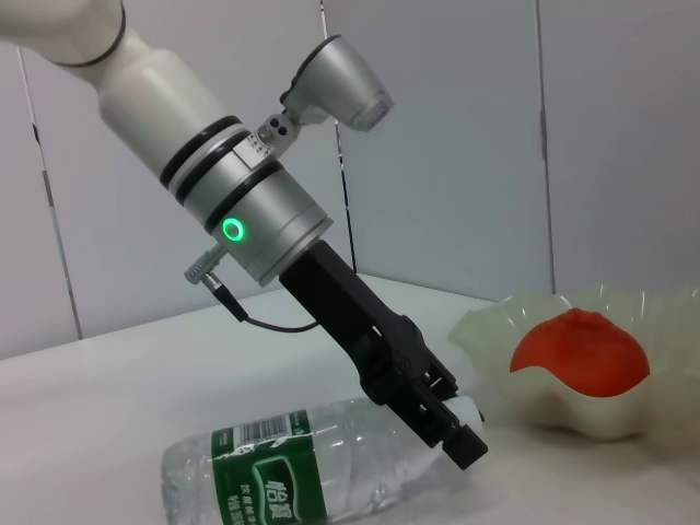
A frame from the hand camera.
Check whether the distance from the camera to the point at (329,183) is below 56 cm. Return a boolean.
false
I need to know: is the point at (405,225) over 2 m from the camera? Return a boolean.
false
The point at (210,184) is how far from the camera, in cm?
Roughly 33.8 cm.
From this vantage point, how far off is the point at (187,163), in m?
Somewhere near 0.338 m.
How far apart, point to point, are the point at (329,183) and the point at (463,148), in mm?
About 277 mm, straight-line.
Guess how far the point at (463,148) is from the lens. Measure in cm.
I'd estimate 74.2 cm.
